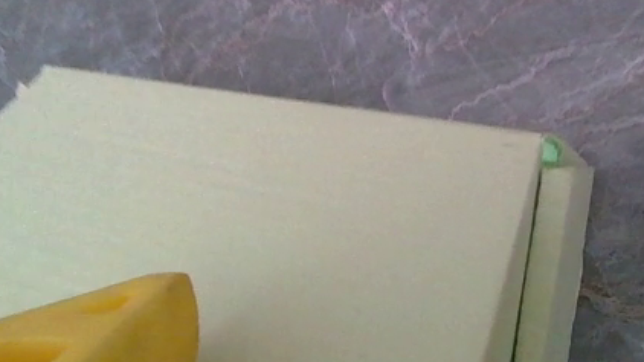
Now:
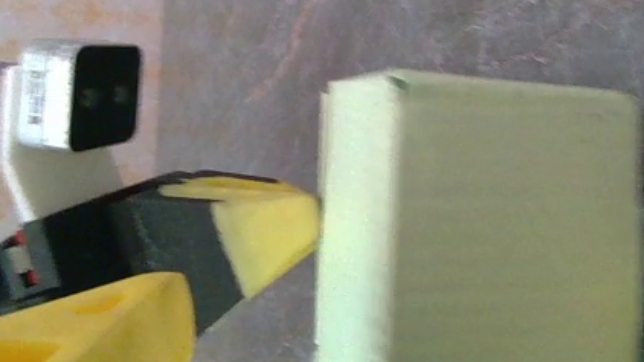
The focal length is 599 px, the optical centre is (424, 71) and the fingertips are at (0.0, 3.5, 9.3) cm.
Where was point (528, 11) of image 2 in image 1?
[151, 64]
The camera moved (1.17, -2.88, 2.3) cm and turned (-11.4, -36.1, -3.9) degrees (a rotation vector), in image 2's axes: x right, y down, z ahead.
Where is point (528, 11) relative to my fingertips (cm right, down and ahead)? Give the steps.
Match in image 1: (151, 64)
Lens distortion: small
With the camera's turn undone = (151, 64) rotated by (11.4, 36.1, 3.9) degrees = (552, -61)
Shift in y = -61 - 11 = -72 px
Pixels from centre = -61 - 71 = -132 px
Depth = (focal length × move down - pixels from centre × move ahead) / shift = (599 × (-2.88) - (-132) × 2.3) / (-72) = (-1725.12 - (-303.6)) / (-72) = -1421.52 / (-72) = 19.7 cm
Right of the camera = (x - centre x) × depth / focal length = (528 - 424) × 19.7 / 599 = 3.4 cm
Down from the camera = (y - centre y) × depth / focal length = (11 - 71) × 19.7 / 599 = -2.0 cm
Offset = (right, down, depth) - fingertips = (3.4, -2.0, 19.7) - (0.0, 3.5, 9.3) = (3.4, -5.5, 10.4) cm
Between the fingers? no
